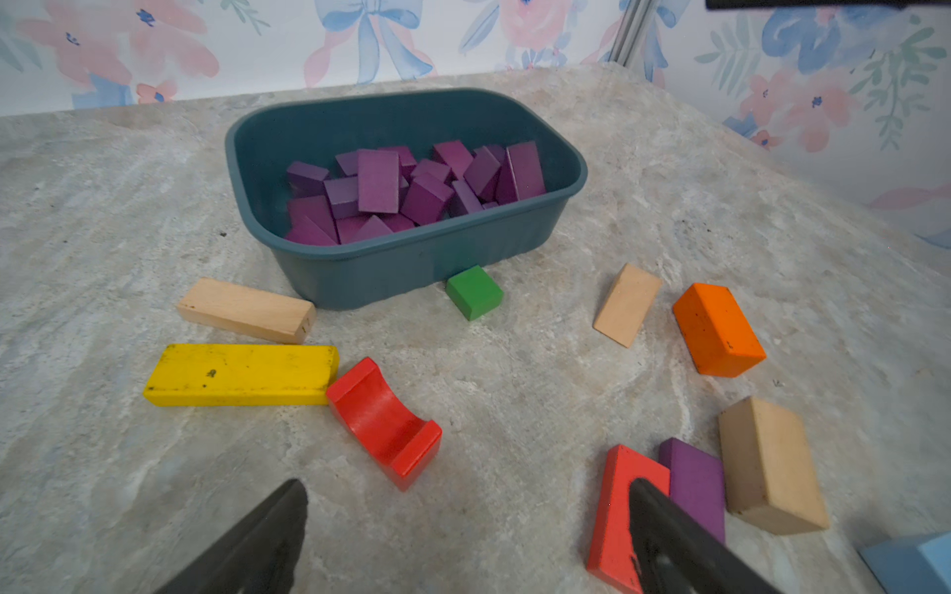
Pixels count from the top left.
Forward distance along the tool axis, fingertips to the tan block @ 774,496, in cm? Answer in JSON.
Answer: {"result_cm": 4.4}
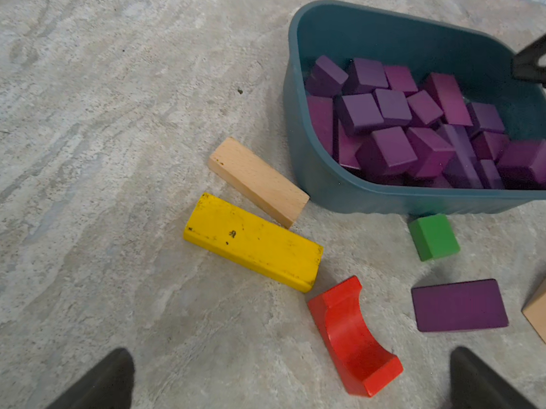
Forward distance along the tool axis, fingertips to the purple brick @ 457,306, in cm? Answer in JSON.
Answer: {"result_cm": 10.0}
